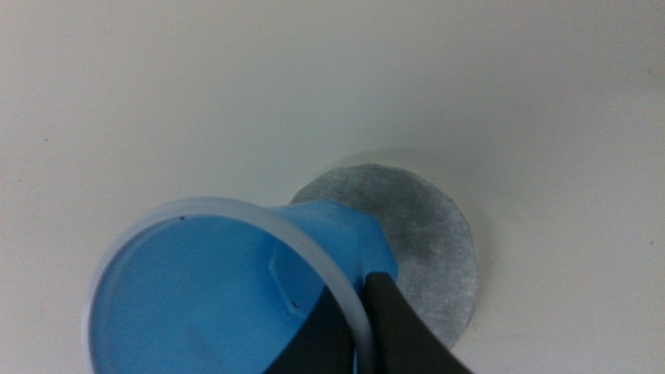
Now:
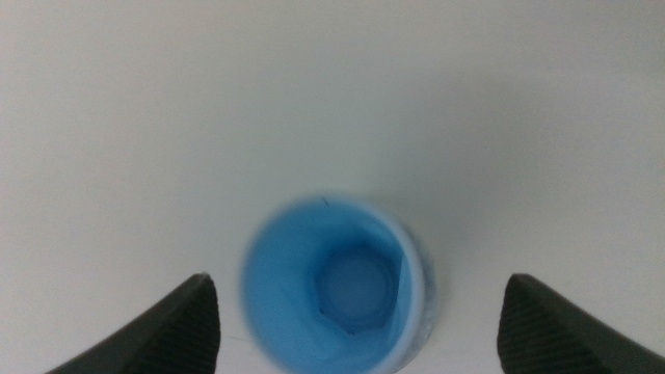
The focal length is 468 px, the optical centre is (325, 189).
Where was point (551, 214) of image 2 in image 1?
[626, 151]
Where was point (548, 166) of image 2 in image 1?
[620, 88]
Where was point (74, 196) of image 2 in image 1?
[38, 172]
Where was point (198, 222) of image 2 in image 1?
[182, 193]
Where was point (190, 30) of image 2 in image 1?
out of view
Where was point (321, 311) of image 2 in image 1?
hidden
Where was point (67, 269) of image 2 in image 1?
[38, 257]
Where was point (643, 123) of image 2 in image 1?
out of view
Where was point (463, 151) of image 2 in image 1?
[506, 77]
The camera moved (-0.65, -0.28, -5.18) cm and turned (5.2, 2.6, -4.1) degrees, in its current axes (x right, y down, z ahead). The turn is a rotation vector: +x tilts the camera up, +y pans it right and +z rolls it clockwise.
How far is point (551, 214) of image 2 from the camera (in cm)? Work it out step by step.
Same point in image 1: (626, 151)
Lens distortion: small
Corrected for the turn = (626, 151) rotated by (-5.2, -2.6, 4.1) degrees = (597, 214)
Disparity in x = 597 − 551 = 46 px
Pixels from centre = 597 − 325 = 272 px
Depth = (focal length × move right − pixels from centre × move ahead) ÷ disparity = (468 × (-0.65) − 272 × (-5.18)) ÷ 46 = (-304.2 − (-1408.96)) ÷ 46 = 1104.76 ÷ 46 = 24.0 cm
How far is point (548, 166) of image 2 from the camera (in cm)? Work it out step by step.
Same point in image 1: (620, 88)
Lens distortion: small
Corrected for the turn = (620, 88) rotated by (-5.2, -2.6, 4.1) degrees = (592, 153)
Disparity in x = 592 − 548 = 44 px
Pixels from centre = 592 − 325 = 267 px
Depth = (focal length × move right − pixels from centre × move ahead) ÷ disparity = (468 × (-0.65) − 267 × (-5.18)) ÷ 44 = (-304.2 − (-1383.06)) ÷ 44 = 1078.86 ÷ 44 = 24.5 cm
